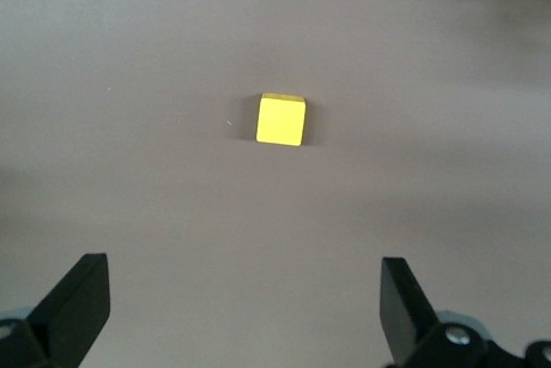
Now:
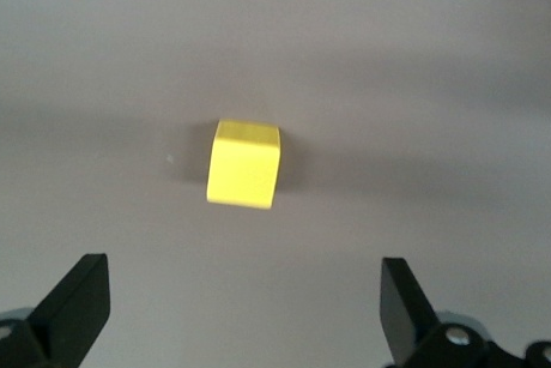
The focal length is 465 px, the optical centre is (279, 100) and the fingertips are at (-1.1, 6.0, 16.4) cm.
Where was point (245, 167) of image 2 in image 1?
[282, 117]
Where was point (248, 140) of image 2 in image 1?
[283, 99]
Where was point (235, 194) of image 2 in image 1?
[275, 138]
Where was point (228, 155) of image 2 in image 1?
[270, 108]
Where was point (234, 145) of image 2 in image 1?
[274, 101]
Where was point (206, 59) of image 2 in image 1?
[253, 51]
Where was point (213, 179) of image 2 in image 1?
[261, 126]
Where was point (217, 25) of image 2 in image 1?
[259, 29]
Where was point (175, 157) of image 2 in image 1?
[232, 120]
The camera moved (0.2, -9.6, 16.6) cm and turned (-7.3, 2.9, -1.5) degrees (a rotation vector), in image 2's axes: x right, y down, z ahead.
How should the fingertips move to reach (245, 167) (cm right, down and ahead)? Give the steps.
Same point in image 1: (282, 117)
Lens distortion: small
Without the rotation = (282, 117) rotated by (7.3, -2.9, 1.5) degrees = (259, 57)
Parallax in y = 57 − 167 = -110 px
Pixels from centre = 57 − 100 = -43 px
Depth = (focal length × move down − pixels from centre × move ahead) ÷ parallax = (465 × (-9.6) − (-43) × 16.6) ÷ (-110) = (-4464 − (-713.8)) ÷ (-110) = -3750.2 ÷ (-110) = 34.1 cm
Right of the camera = (x − centre x) × depth ÷ focal length = (245 − 279) × 34.1 ÷ 465 = -2.5 cm
Down from the camera = (y − centre y) × depth ÷ focal length = (167 − 100) × 34.1 ÷ 465 = 4.9 cm
Offset = (right, down, depth) − fingertips = (-2.5, 4.9, 34.1) − (-1.1, 6.0, 16.4) = (-1.4, -1.1, 17.7) cm
Between the fingers? no
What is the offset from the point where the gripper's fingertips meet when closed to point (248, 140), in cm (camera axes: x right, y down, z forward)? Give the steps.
Same point in image 1: (283, 99)
Lens distortion: small
Without the rotation = (283, 99) rotated by (7.3, -2.9, 1.5) degrees = (260, 39)
Parallax in y = 39 − 140 = -101 px
Pixels from centre = 39 − 100 = -61 px
Depth = (focal length × move down − pixels from centre × move ahead) ÷ parallax = (465 × (-9.6) − (-61) × 16.6) ÷ (-101) = (-4464 − (-1012.6)) ÷ (-101) = -3451.4 ÷ (-101) = 34.2 cm
Right of the camera = (x − centre x) × depth ÷ focal length = (248 − 279) × 34.2 ÷ 465 = -2.3 cm
Down from the camera = (y − centre y) × depth ÷ focal length = (140 − 100) × 34.2 ÷ 465 = 2.9 cm
Offset = (right, down, depth) − fingertips = (-2.3, 2.9, 34.2) − (-1.1, 6.0, 16.4) = (-1.2, -3.1, 17.8) cm
Between the fingers? no
